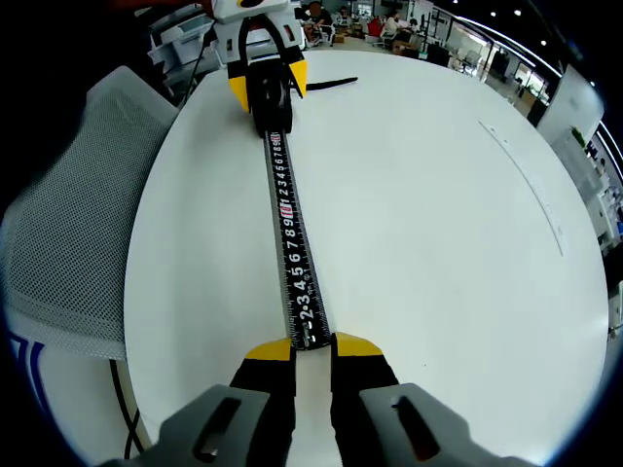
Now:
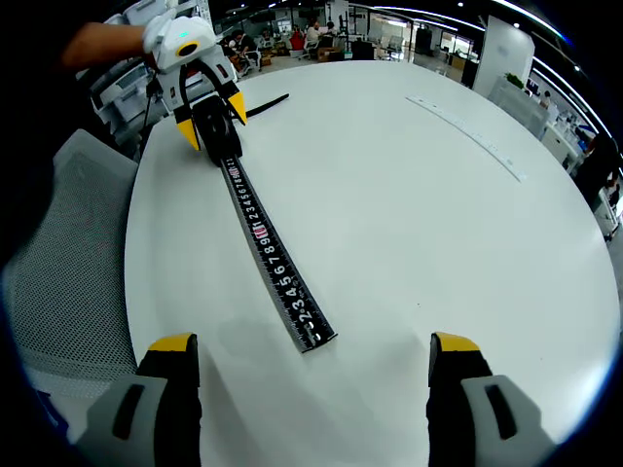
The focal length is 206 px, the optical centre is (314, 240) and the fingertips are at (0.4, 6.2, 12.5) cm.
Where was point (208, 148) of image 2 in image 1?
[255, 115]
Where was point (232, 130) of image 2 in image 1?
[287, 101]
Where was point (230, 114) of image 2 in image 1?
[289, 83]
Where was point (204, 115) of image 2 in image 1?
[260, 78]
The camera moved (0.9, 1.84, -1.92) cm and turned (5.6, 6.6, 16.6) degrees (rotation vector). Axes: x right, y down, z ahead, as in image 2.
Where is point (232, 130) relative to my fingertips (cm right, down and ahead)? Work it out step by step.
Same point in image 1: (287, 101)
Lens distortion: too large to triangulate
Depth by eye ≈ 21.4 cm
Right of the camera ≈ -10.2 cm
Down from the camera ≈ -13.6 cm
From the fingertips = (right, down, depth) − fingertips = (-10.2, -13.6, 21.4) − (0.4, 6.2, 12.5) = (-10.6, -19.8, 8.9) cm
Between the fingers? no
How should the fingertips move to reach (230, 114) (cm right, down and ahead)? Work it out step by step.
Same point in image 1: (289, 83)
Lens distortion: too large to triangulate
Depth by eye ≈ 21.0 cm
Right of the camera ≈ -10.8 cm
Down from the camera ≈ -16.1 cm
From the fingertips = (right, down, depth) − fingertips = (-10.8, -16.1, 21.0) − (0.4, 6.2, 12.5) = (-11.2, -22.3, 8.5) cm
Between the fingers? no
